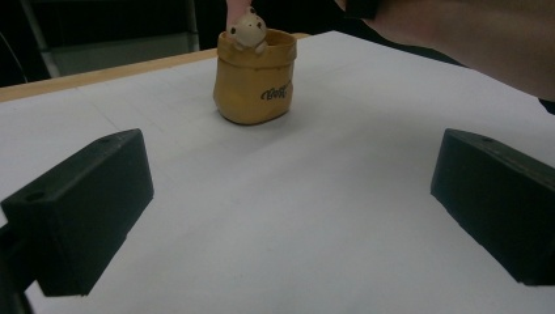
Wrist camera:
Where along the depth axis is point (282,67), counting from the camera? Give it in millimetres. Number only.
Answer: 271
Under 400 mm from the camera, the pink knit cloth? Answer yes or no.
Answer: No pink knit cloth in view.
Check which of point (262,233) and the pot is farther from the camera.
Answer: pot
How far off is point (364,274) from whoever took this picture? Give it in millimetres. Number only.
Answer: 165
